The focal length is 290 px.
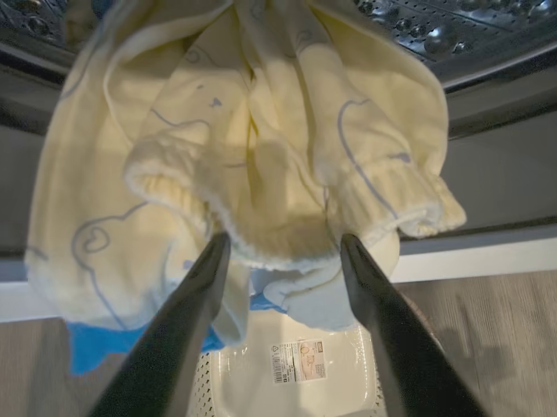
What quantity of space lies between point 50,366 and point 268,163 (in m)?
0.515

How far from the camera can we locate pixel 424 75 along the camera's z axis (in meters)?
0.122

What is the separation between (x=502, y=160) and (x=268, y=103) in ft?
0.359

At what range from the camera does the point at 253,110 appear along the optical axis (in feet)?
0.393

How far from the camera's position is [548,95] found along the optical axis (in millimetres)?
116

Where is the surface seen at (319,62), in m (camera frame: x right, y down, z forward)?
(0.017, -0.059, 0.113)

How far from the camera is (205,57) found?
12.1 cm

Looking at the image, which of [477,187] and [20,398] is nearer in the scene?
[477,187]

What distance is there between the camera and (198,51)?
122 millimetres

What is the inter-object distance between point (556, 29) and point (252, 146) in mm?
150

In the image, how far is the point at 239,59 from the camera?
0.122m

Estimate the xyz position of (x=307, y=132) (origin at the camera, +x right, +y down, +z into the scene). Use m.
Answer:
(0.012, -0.032, 0.117)

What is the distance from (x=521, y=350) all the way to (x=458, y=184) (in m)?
0.560

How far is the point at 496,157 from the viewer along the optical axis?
125mm

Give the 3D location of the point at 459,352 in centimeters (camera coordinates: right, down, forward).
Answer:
(31.0, 24.7, 47.0)

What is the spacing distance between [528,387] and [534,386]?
13 millimetres

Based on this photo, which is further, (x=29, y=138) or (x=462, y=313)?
(x=462, y=313)

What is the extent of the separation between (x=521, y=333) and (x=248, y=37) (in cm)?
65.5

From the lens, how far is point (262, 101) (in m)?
0.120

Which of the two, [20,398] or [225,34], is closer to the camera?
[225,34]

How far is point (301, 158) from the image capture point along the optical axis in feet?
0.382
